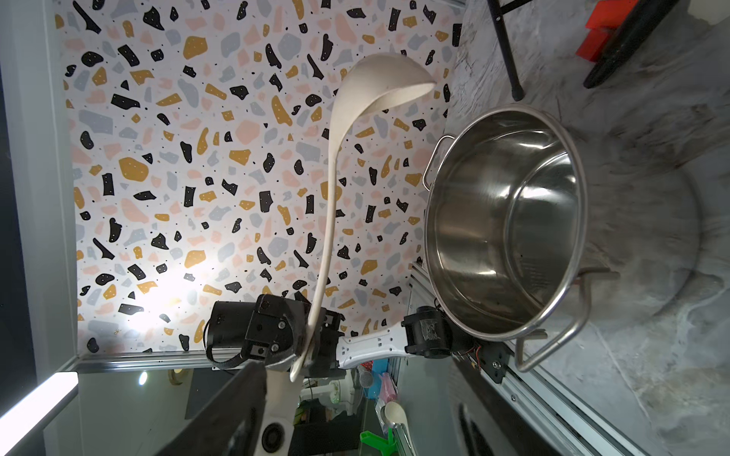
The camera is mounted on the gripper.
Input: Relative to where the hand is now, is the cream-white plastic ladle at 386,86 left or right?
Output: Right.
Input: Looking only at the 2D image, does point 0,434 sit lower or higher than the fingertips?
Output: Lower.
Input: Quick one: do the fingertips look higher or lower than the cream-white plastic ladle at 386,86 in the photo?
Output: Lower.
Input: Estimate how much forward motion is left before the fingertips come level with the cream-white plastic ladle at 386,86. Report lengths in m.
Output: 0.131 m.
